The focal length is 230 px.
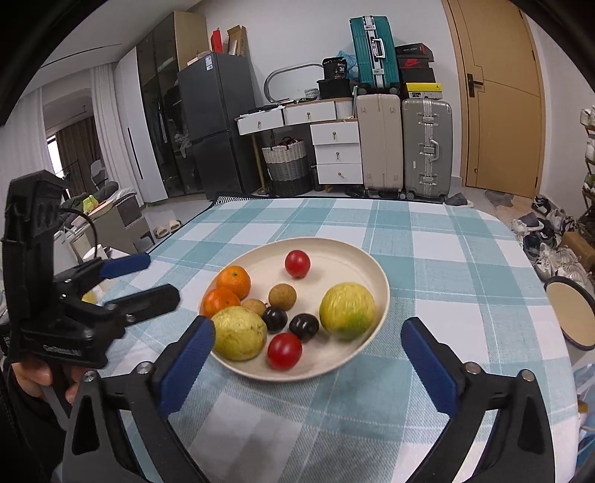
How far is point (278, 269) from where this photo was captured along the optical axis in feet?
0.99

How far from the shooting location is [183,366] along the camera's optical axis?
71mm

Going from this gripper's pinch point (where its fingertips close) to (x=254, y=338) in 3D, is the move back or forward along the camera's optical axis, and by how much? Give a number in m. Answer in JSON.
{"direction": "forward", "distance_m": 0.047}

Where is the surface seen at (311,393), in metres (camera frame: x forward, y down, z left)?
(0.165, 0.113, -0.002)

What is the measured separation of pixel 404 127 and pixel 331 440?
5.524 ft

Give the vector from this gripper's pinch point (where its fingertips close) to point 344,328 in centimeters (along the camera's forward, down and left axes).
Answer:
(5.0, 2.2, -2.8)

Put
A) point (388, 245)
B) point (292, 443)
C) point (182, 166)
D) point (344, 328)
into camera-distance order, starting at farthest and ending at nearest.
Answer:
point (182, 166) → point (388, 245) → point (344, 328) → point (292, 443)

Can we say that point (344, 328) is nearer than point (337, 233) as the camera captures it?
Yes

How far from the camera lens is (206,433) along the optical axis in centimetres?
13.5

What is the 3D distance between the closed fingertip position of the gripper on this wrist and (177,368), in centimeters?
8.0

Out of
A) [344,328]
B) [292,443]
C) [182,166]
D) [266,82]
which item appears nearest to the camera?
[292,443]

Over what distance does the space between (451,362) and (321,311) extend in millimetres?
131

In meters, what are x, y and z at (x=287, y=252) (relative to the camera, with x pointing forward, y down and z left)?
(0.318, -0.007, 0.030)

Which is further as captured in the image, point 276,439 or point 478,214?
point 478,214

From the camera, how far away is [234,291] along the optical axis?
0.24 m

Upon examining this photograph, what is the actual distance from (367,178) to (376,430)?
1760 mm

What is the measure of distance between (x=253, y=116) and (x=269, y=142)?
0.32 meters

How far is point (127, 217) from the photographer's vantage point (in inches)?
51.15

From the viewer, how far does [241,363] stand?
0.602 ft

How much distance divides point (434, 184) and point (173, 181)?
2889mm

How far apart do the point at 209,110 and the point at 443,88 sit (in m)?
2.09

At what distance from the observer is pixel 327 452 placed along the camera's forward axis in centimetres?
12.0

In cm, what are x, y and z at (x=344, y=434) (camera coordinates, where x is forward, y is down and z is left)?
(13.1, 13.2, -2.7)

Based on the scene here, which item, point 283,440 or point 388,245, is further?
point 388,245

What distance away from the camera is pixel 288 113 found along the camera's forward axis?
1.57 meters

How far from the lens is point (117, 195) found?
1.24m

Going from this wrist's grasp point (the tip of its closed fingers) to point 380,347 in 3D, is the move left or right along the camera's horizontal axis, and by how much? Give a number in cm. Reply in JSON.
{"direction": "right", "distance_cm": 6.5}
